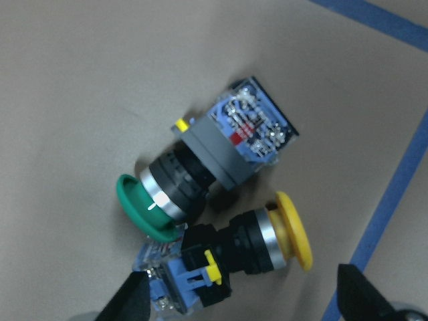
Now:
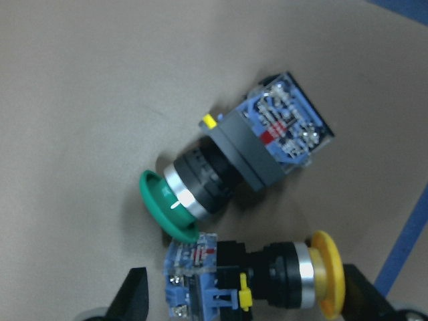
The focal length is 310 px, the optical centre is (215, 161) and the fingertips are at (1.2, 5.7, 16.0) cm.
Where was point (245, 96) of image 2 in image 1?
[214, 100]
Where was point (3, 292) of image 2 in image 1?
out of view
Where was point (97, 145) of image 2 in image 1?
[74, 145]
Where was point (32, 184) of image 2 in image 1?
[9, 183]
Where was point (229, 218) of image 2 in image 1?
[206, 218]
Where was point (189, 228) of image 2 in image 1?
[167, 228]
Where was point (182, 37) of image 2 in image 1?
[156, 41]
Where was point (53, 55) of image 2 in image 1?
[30, 58]
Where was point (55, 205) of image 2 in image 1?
[31, 204]
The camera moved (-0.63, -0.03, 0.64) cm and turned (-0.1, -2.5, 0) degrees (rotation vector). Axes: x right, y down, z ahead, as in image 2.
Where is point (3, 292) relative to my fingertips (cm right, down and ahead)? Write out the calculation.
In image 1: out of view, so can't triangulate
Depth ≈ 17.5 cm
Right of the camera = (x − centre x) × depth / focal length = (3 − 215) × 17.5 / 310 = -12.0 cm
Down from the camera = (y − centre y) × depth / focal length = (292 − 161) × 17.5 / 310 = 7.4 cm
From the fingertips = (right, down, depth) − fingertips = (-12.0, 7.4, 17.5) − (1.2, 5.7, 16.0) = (-13.2, 1.7, 1.5) cm
Would closing now pinch that exact spot? no
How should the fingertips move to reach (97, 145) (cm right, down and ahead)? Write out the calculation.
In image 1: (74, 145)
Lens distortion: small
With the camera's turn undone = (74, 145) rotated by (0.1, 2.5, 0) degrees = (90, 145)
Parallax in x = 90 − 97 = -7 px, too small to triangulate
Depth ≈ 15.7 cm
Right of the camera = (x − centre x) × depth / focal length = (97 − 215) × 15.7 / 310 = -6.0 cm
Down from the camera = (y − centre y) × depth / focal length = (145 − 161) × 15.7 / 310 = -0.8 cm
From the fingertips = (right, down, depth) − fingertips = (-6.0, -0.8, 15.7) − (1.2, 5.7, 16.0) = (-7.2, -6.5, -0.3) cm
Would closing now pinch that exact spot? no
